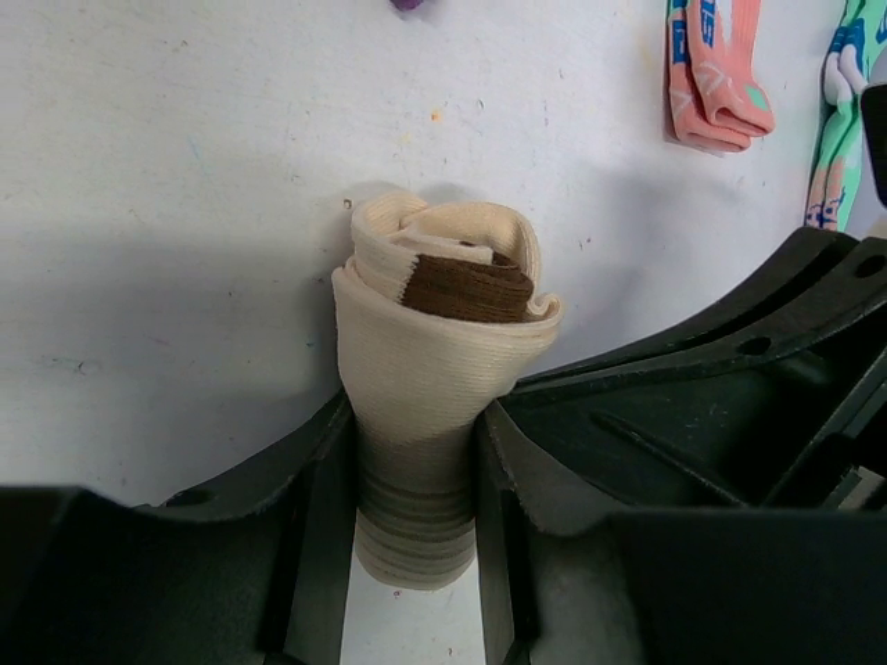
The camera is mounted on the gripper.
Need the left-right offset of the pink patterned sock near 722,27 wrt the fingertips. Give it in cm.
right 14.3 cm

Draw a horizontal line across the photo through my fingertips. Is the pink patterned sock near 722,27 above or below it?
above

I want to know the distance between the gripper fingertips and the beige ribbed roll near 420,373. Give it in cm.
3.3 cm

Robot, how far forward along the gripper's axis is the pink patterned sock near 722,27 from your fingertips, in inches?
8.2 in

